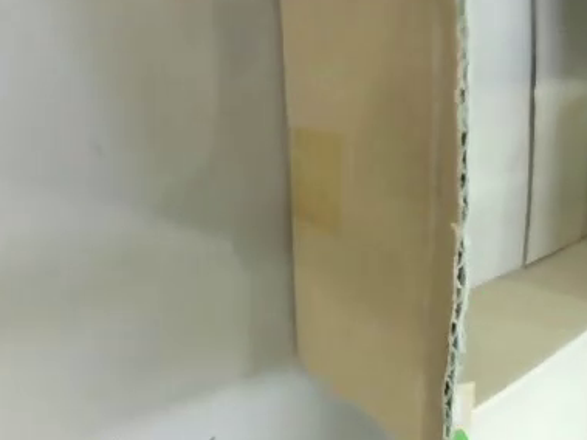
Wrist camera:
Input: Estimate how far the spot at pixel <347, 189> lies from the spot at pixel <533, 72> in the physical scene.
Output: 239 mm.
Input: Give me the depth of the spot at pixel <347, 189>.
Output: 254 mm.
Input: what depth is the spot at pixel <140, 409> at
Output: 277 mm.
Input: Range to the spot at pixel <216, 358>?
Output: 298 mm.
